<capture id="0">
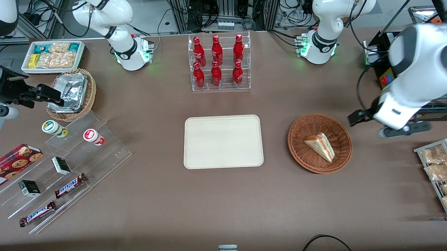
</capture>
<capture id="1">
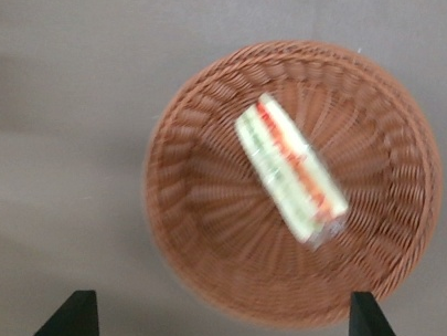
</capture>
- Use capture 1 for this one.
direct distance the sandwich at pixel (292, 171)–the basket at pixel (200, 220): 151 mm
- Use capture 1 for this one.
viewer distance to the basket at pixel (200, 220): 479 mm
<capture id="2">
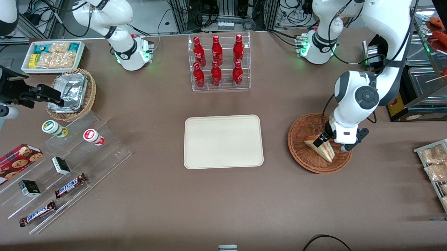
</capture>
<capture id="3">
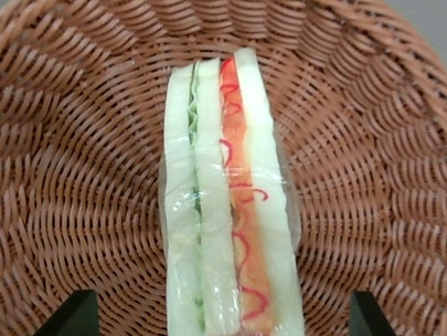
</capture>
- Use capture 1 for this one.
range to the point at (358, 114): 431 mm
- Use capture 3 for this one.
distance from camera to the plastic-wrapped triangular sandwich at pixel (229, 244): 158 mm
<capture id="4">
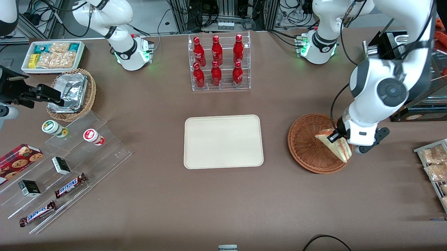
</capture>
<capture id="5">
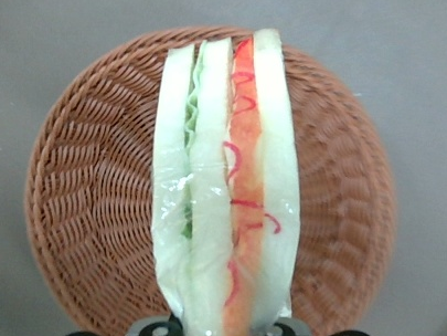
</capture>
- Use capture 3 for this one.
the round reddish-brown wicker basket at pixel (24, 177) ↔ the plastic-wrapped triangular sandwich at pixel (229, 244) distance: 159 mm
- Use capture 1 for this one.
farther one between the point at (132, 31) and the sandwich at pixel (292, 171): The point at (132, 31)
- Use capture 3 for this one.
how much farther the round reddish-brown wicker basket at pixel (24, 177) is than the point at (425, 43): 69 mm
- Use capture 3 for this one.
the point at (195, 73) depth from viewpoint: 209 mm
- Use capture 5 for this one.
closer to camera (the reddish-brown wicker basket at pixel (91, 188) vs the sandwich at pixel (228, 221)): The sandwich
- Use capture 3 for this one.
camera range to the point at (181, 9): 224 mm
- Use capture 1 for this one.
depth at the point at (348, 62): 379 mm
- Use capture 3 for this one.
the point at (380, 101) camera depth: 226 mm
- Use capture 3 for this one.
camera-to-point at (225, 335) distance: 145 mm
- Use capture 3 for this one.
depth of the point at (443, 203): 215 mm
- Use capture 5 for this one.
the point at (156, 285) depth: 398 mm
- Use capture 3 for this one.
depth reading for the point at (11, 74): 223 mm
